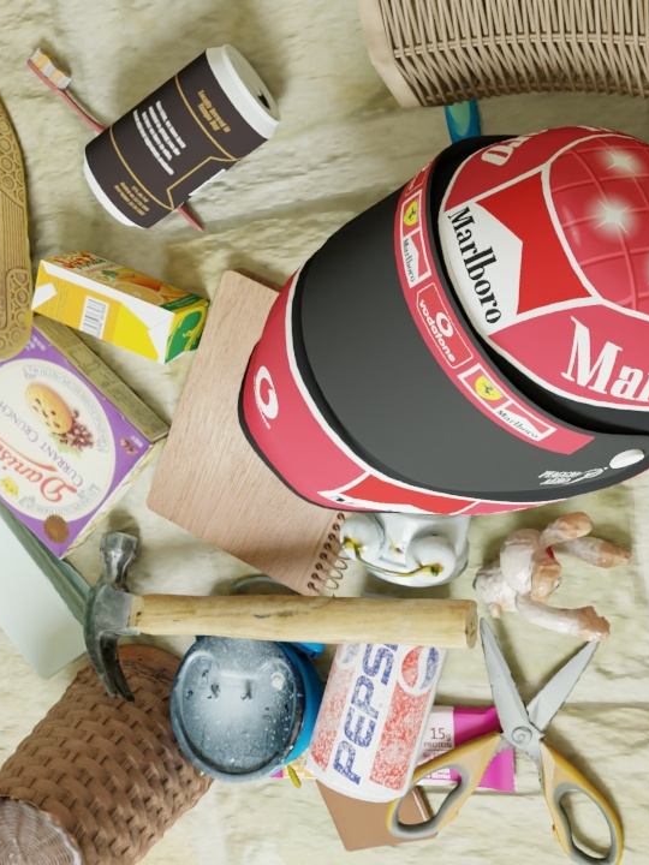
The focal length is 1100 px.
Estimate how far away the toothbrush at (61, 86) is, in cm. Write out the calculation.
Edge pixels: (32, 53), (204, 226)
Actual span parallel to the image plane ≈ 18.1 cm
Span in pixels = √((204 - 32)² + (226 - 53)²) = 244 px
Distance = focal length × actual span / span in pixels = 1100 × 18.1 / 244 = 81.6 cm
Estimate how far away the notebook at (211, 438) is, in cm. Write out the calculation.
Edge pixels: (246, 274), (246, 564)
Actual span parallel to the image plane ≈ 21.9 cm
Span in pixels = 564 - 274 = 290 px
Distance = focal length × actual span / span in pixels = 1100 × 21.9 / 290 = 83.1 cm
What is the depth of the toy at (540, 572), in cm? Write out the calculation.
Edge pixels: (474, 588), (608, 622)
Actual span parallel to the image plane ≈ 9.5 cm
Span in pixels = √((608 - 474)² + (622 - 588)²) = 138 px
Distance = focal length × actual span / span in pixels = 1100 × 9.5 / 138 = 75.7 cm
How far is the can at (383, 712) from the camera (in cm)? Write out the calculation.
Edge pixels: (398, 644), (356, 799)
Actual span parallel to the image plane ≈ 11.9 cm
Span in pixels = √((398 - 356)² + (799 - 644)²) = 161 px
Distance = focal length × actual span / span in pixels = 1100 × 11.9 / 161 = 81.3 cm
